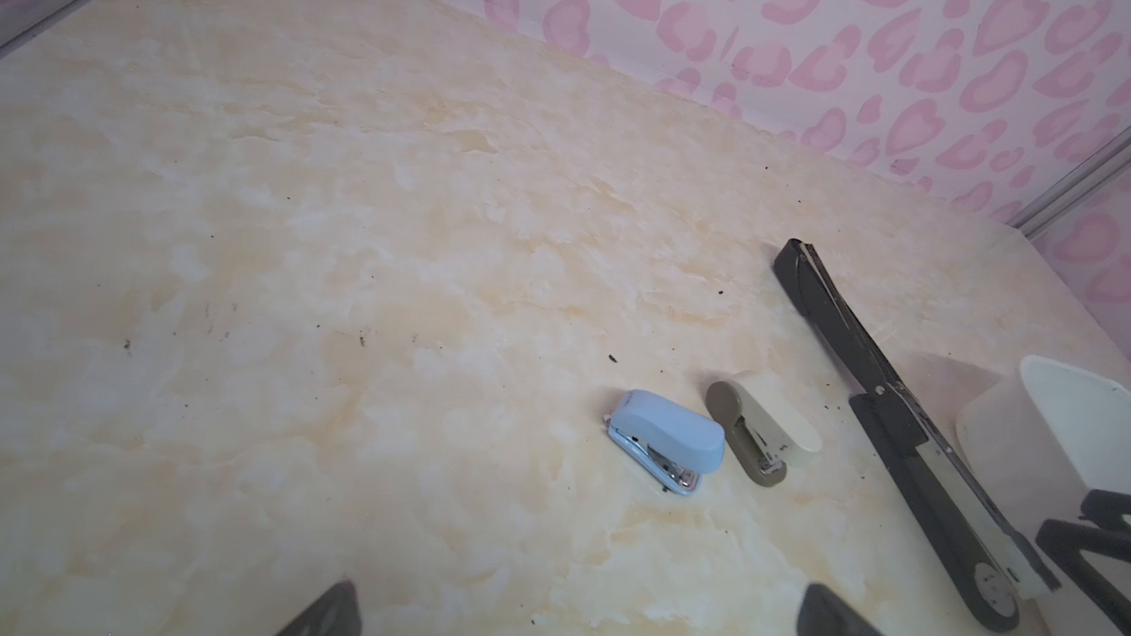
Shifting the small cream stapler at pixel column 772, row 438 onto where the long black stapler at pixel column 995, row 566 is means going, along the camera's axes, 14.0 cm right, 7.4 cm down and 0.8 cm forward.
To get to the spot where the long black stapler at pixel column 995, row 566 is, the small light-blue stapler at pixel column 669, row 438 should go, by the camera's axes, 20.7 cm right, 8.0 cm down and 4.0 cm forward.
